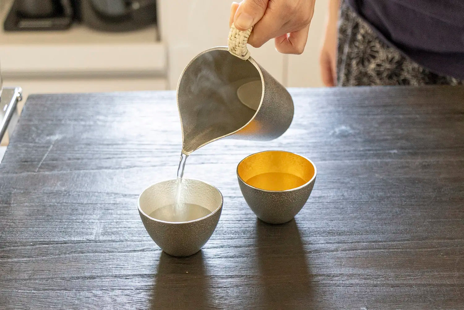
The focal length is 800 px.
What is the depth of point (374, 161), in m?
0.844
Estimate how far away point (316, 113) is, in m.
0.944
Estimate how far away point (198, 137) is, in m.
0.729
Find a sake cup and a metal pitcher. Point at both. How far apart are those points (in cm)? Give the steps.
Sake cup: pixel (181, 230), depth ≈ 66.8 cm
Metal pitcher: pixel (230, 98), depth ≈ 76.5 cm
Difference in the image plane ≈ 12.4 cm
Depth difference = 76.5 - 66.8 = 9.7 cm
Distance = √(difference in the image plane² + depth difference²) = √(12.4² + 9.7²) = 15.7 cm
